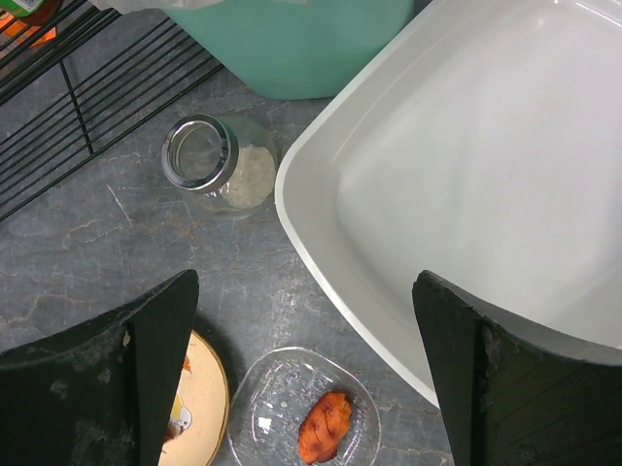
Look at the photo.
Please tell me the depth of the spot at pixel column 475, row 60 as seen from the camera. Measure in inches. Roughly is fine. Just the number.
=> 14
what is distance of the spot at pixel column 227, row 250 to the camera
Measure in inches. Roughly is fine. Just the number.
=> 17
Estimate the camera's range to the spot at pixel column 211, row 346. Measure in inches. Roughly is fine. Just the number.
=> 16
